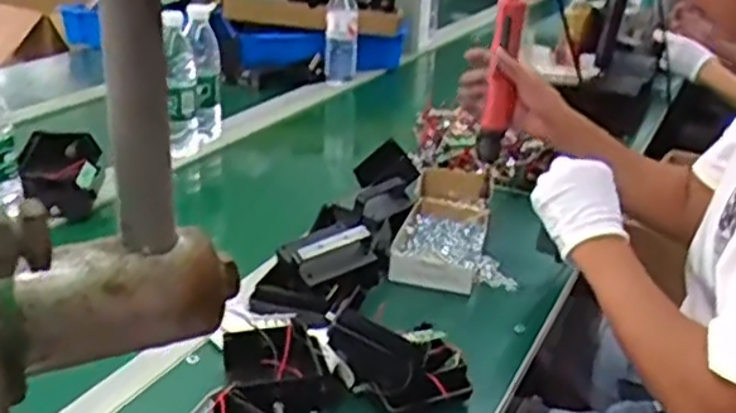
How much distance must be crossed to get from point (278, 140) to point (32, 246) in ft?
5.775

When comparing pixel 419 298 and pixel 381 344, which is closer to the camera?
pixel 381 344

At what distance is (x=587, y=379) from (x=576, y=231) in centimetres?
42.7

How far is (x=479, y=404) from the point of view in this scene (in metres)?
0.769

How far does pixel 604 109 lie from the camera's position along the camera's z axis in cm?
165.7

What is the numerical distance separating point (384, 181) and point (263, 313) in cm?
34.6

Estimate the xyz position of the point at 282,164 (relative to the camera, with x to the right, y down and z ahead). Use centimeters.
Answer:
(-20.6, -10.0, 194.3)

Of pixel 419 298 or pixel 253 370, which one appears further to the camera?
pixel 419 298

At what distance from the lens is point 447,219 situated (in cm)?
109.1

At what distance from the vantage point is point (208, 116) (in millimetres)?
1369

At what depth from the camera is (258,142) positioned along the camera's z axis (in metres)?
1.929

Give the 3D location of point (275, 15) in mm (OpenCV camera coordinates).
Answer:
(-205, -424, 1807)

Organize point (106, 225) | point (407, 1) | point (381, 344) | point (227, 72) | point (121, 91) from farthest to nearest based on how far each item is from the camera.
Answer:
1. point (407, 1)
2. point (227, 72)
3. point (106, 225)
4. point (381, 344)
5. point (121, 91)

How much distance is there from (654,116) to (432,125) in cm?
48.9

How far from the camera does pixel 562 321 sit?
1.247m

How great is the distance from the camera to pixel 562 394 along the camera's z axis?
4.035 ft

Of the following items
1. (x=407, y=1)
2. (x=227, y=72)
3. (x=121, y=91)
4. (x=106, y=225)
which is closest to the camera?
(x=121, y=91)

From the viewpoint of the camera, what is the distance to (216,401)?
0.685 m

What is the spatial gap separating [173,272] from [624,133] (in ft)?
5.120

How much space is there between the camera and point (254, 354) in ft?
2.528

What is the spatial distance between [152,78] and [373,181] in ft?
3.165

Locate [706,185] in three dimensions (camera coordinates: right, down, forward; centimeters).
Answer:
(43.6, -2.8, 104.1)

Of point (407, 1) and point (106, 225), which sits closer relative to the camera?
point (106, 225)
